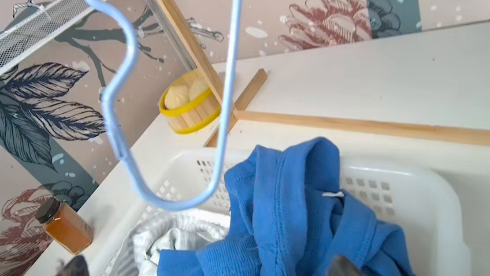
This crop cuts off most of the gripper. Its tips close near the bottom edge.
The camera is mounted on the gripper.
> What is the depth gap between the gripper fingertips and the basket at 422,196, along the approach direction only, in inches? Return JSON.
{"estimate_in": 4.9}
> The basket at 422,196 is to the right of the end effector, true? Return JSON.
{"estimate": true}
